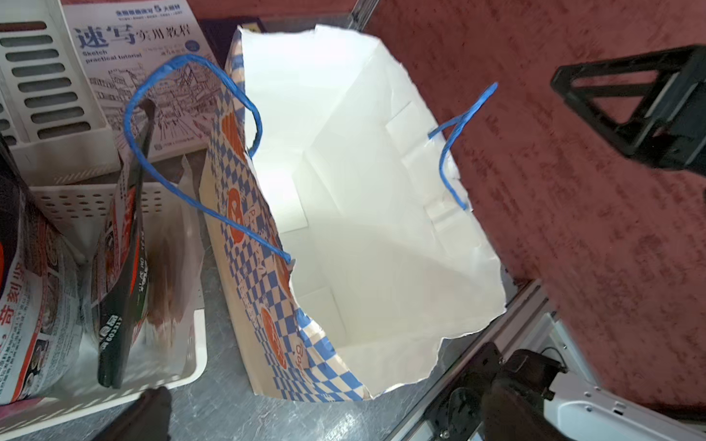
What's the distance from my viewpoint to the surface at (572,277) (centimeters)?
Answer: 70.0 centimeters
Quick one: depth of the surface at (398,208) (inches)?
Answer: 14.9 inches
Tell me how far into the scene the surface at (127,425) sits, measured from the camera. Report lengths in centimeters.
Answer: 7.4 centimeters
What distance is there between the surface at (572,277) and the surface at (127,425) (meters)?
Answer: 0.800 meters
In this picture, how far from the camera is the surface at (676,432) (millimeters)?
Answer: 371 millimeters
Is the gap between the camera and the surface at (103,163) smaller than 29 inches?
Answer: yes
